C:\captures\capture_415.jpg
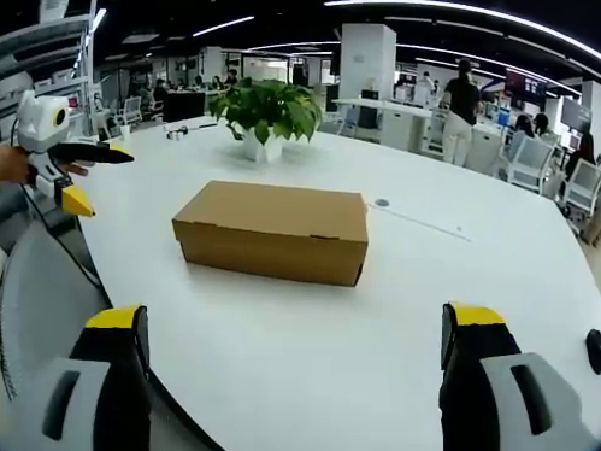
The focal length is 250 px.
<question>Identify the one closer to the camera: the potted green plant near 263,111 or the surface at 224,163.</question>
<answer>potted green plant near 263,111</answer>
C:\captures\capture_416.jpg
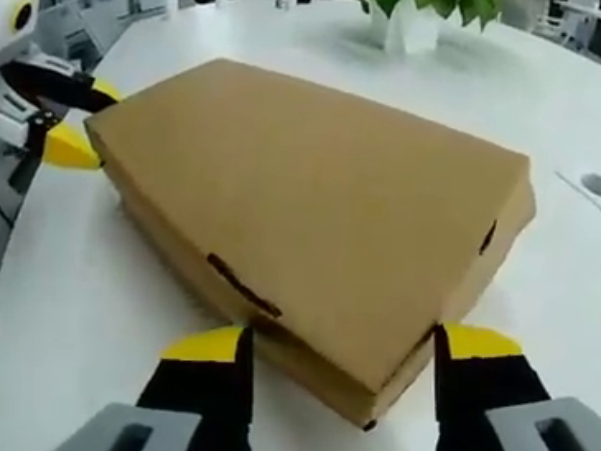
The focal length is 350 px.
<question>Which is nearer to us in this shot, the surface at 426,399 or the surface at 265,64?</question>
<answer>surface at 426,399</answer>
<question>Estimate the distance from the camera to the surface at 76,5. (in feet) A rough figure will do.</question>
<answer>5</answer>
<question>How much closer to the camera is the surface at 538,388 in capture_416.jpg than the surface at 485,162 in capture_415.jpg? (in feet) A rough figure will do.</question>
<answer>7</answer>
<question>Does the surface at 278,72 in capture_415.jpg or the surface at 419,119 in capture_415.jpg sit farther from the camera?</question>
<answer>surface at 278,72 in capture_415.jpg</answer>
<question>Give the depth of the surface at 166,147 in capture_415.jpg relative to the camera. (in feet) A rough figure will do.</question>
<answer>3</answer>
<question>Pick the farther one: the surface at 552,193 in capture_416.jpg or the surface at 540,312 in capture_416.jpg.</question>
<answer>surface at 552,193 in capture_416.jpg</answer>
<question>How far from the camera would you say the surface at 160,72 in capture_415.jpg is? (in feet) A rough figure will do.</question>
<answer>16</answer>
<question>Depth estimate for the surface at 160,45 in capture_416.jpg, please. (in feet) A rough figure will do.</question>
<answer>3</answer>
